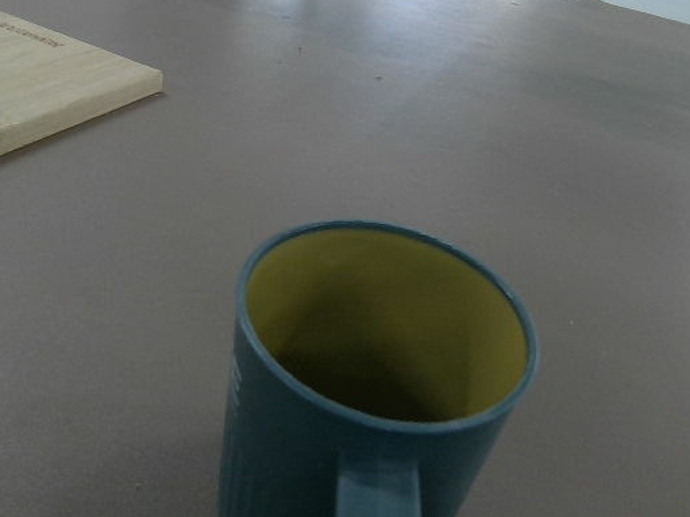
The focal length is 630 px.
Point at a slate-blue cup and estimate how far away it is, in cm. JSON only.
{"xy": [385, 359], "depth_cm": 22.5}
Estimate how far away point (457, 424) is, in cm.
13.9
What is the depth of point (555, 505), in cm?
23.7
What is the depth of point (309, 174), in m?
0.426
